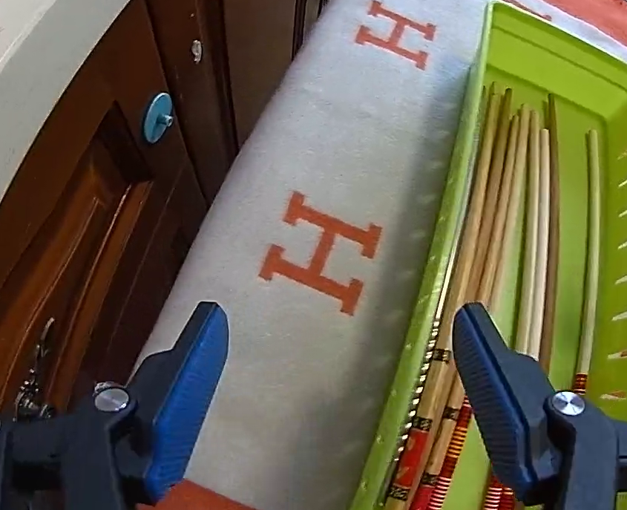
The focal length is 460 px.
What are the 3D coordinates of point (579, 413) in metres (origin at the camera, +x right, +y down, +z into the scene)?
(0.049, 0.032, 0.072)

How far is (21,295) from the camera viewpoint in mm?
214

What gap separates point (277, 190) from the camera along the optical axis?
215 mm

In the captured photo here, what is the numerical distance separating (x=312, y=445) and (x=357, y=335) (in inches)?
2.07

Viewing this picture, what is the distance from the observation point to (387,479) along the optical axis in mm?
172

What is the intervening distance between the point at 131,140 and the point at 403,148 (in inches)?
6.92

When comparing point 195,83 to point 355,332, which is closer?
point 355,332

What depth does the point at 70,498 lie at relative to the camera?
0.055 metres

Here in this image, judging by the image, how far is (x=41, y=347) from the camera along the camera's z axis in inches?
9.18

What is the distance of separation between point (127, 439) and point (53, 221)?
7.77 inches

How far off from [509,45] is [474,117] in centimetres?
9.2

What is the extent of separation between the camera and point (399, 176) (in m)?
0.223

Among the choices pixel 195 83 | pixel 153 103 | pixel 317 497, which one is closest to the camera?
pixel 317 497

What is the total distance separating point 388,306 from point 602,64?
7.63 inches

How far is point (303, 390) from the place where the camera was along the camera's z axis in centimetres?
18.9

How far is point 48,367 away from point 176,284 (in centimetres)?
13.0

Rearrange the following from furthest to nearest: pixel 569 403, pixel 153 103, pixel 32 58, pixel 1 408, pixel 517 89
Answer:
pixel 153 103
pixel 517 89
pixel 1 408
pixel 32 58
pixel 569 403

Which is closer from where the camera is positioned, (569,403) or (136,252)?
(569,403)

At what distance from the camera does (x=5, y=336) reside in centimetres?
20.4

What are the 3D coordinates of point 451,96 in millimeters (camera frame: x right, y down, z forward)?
(79, -89, 242)

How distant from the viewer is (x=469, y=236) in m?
0.207

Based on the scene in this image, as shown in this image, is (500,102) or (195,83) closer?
(500,102)

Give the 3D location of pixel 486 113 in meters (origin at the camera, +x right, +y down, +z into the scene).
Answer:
(0.097, -0.078, 0.235)
